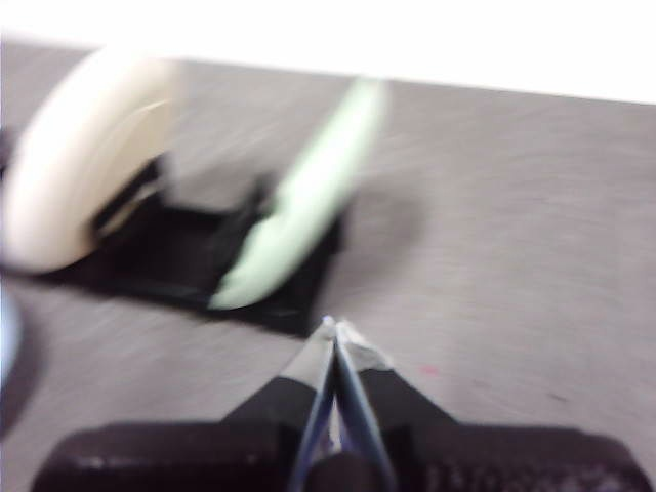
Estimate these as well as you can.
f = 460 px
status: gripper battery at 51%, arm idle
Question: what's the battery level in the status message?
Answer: it's at 51%

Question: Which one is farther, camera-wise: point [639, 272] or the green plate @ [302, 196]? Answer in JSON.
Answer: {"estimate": "point [639, 272]"}

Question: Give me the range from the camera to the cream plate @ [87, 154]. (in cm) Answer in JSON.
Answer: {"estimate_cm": 29.5}

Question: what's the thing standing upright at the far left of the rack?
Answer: it's a cream-colored plate.

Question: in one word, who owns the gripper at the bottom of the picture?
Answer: unknown

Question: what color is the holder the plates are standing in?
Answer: the holder is black.

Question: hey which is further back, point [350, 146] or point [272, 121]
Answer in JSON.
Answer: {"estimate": "point [272, 121]"}

